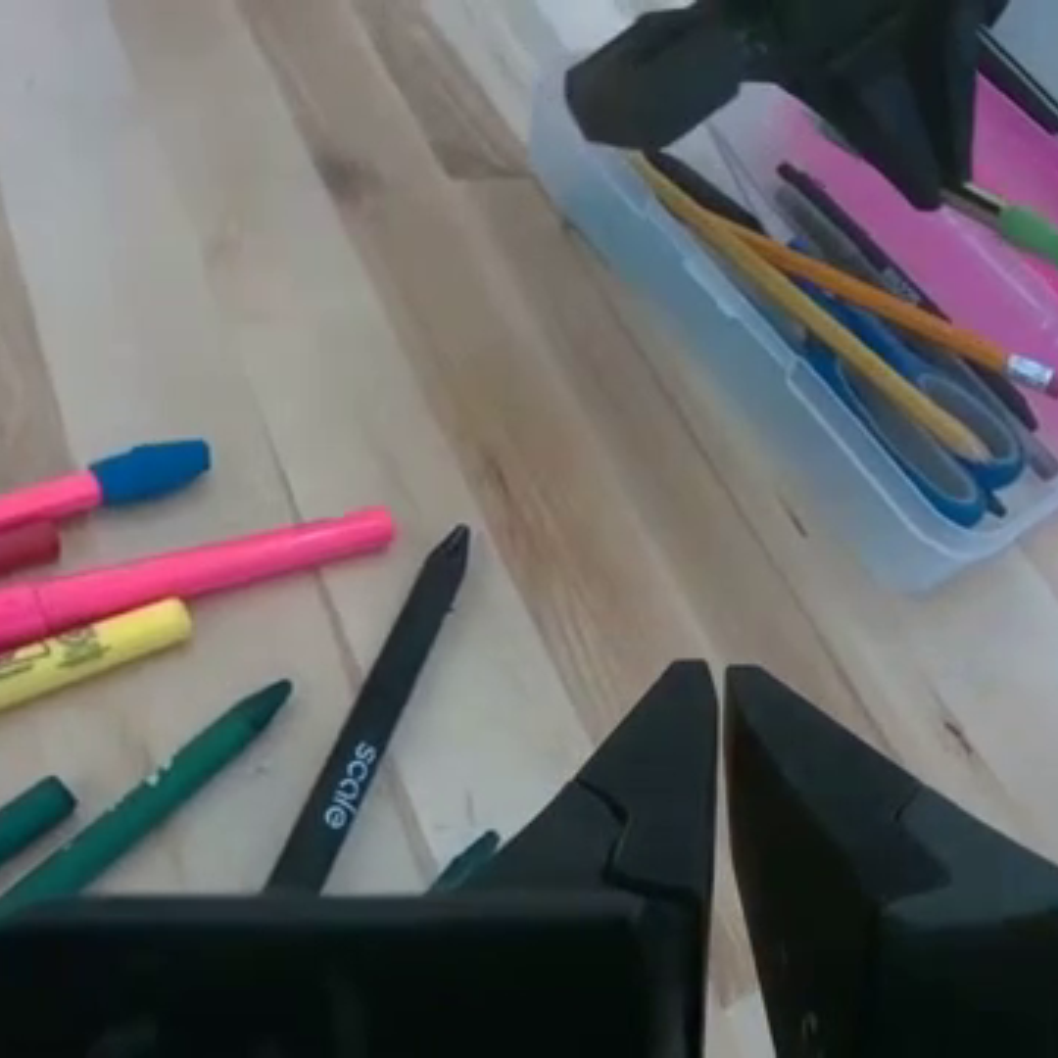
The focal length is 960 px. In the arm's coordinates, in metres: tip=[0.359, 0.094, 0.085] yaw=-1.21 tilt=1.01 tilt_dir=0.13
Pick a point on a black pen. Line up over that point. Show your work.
Black pen: pixel (377, 721)
Where the gripper would land: (495, 912)
Gap right in the picture ≈ -0.030 m
Gap up in the picture ≈ 0.035 m
Picture right, in the arm's axes = (cos(yaw), sin(yaw)) = (cos(-1.21), sin(-1.21)) = (0.353, -0.936)
Picture up, in the arm's axes = (-sin(yaw), cos(yaw)) = (0.936, 0.353)
Move = gap right × picture right + gap up × picture up = -0.030 × (0.353, -0.936) + 0.035 × (0.936, 0.353) = (0.022, 0.040) m
New position = tip + move = (0.359, 0.094) + (0.022, 0.040) = (0.381, 0.134) m
Length of the move = √(0.022² + 0.040²) = 0.046 m
Lined up before moving (within 0.02 m)? 0.046 ≥ 0.02, so no
